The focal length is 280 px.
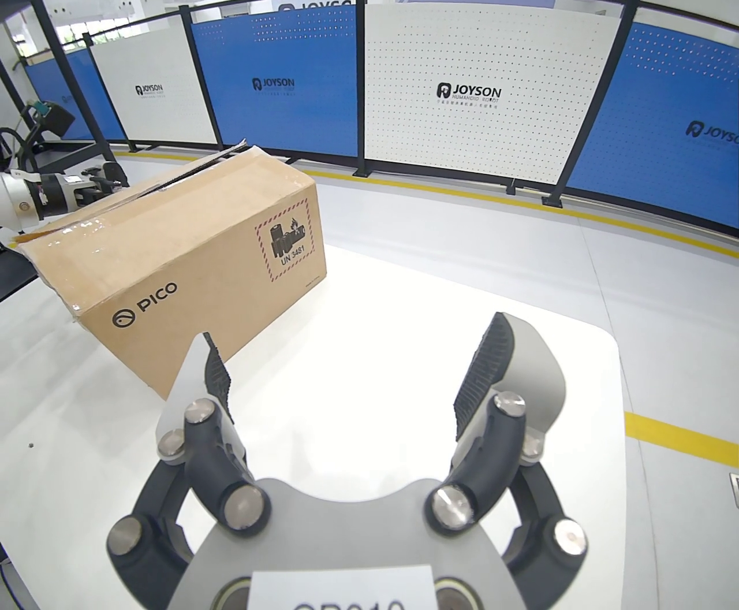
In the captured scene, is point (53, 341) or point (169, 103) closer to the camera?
point (53, 341)

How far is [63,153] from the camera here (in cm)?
65.3

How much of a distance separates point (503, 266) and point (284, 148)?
2.10m

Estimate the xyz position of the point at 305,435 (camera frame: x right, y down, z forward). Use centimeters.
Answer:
(-6.0, 14.9, 30.8)

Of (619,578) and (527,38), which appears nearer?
(619,578)

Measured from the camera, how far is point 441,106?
1899mm

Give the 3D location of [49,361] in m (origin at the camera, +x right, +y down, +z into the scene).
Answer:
(-0.453, 0.090, 0.383)

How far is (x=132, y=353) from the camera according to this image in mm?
263

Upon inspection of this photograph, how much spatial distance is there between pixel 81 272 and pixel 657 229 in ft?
8.88

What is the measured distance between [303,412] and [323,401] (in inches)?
0.97

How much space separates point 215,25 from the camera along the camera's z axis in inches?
74.88

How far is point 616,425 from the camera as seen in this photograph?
0.994ft

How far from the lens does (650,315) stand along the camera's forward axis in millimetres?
1192

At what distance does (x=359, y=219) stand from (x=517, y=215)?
1.06 metres

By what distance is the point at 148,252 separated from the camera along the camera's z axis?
262 mm

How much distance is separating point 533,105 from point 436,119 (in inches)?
24.88

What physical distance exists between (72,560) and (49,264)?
277mm

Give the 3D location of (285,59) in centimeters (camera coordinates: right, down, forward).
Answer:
(-54.2, -175.8, 195.0)

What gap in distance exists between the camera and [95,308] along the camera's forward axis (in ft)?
0.72

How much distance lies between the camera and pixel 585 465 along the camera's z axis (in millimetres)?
276

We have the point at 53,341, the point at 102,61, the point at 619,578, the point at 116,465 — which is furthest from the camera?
the point at 102,61

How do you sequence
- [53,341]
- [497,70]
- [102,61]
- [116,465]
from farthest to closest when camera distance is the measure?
[102,61], [497,70], [53,341], [116,465]

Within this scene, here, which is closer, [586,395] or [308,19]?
[586,395]
